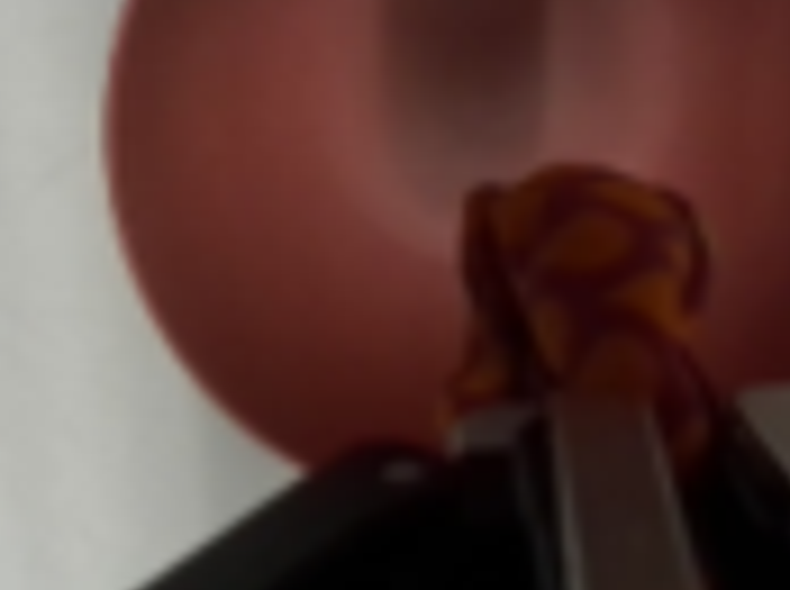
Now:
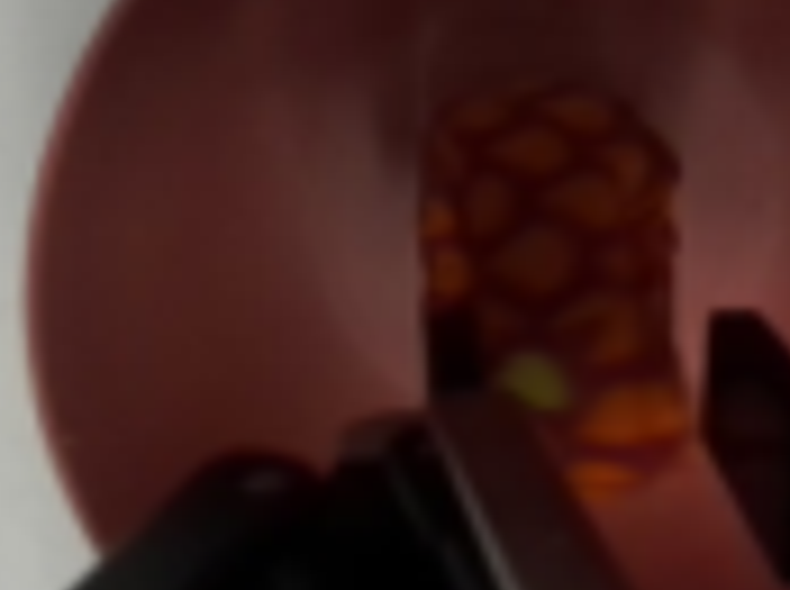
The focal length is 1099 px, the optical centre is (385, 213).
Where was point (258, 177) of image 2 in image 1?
[272, 53]
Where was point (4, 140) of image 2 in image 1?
[73, 26]
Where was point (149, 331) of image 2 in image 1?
[188, 163]
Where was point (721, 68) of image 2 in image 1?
out of view
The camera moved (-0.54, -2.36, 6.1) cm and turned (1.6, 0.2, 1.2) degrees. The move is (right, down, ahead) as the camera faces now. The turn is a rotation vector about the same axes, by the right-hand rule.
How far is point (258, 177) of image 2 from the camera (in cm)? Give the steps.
In image 1: (272, 53)
Lens distortion: small
Without the rotation = (272, 53) rotated by (-1.6, -0.2, -1.2) degrees = (266, 87)
Parallax in y = 87 - 177 = -90 px
Pixels from centre = 87 - 213 = -126 px
Depth = (focal length · move down - pixels from centre · move ahead) / parallax = (1099 · (-2.36) - (-126) · 6.1) / (-90) = (-2593.64 - (-768.6)) / (-90) = -1825.04 / (-90) = 20.3 cm
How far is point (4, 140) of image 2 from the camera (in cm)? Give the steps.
In image 1: (73, 26)
Lens distortion: small
Without the rotation = (73, 26) rotated by (-1.6, -0.2, -1.2) degrees = (67, 64)
Parallax in y = 64 - 140 = -76 px
Pixels from centre = 64 - 213 = -149 px
Depth = (focal length · move down - pixels from centre · move ahead) / parallax = (1099 · (-2.36) - (-149) · 6.1) / (-76) = (-2593.64 - (-908.9)) / (-76) = -1684.74 / (-76) = 22.2 cm
